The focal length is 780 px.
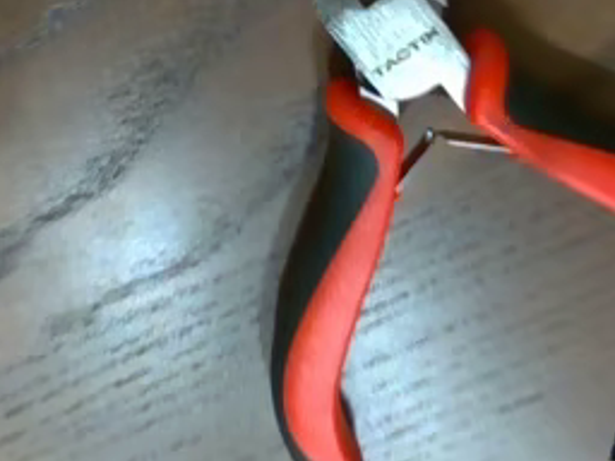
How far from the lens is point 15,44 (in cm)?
10.9

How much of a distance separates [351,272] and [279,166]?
0.066 ft

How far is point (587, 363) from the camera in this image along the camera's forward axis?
151 mm

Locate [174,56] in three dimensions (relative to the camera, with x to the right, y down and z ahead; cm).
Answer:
(-2.0, -2.6, 11.2)

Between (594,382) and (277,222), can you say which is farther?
(594,382)

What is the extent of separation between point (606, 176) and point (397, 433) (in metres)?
0.068

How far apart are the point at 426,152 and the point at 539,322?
4.2 cm

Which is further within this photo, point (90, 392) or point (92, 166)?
point (90, 392)

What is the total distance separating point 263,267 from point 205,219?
14 mm

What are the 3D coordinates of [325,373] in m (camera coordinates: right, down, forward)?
(0.003, 0.023, 0.130)

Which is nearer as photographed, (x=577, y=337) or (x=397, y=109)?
(x=397, y=109)

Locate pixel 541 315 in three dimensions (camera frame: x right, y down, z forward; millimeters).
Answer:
(41, 15, 144)

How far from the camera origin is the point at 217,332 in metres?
0.140

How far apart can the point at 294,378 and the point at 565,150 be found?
0.055 m

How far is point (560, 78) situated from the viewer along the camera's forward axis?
0.393 feet

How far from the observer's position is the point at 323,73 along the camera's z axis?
0.380ft

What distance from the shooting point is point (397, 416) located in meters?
0.155

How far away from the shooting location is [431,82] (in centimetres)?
10.7

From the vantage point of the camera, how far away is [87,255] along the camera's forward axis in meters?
0.129

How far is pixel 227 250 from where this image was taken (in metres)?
0.131

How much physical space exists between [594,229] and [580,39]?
34mm
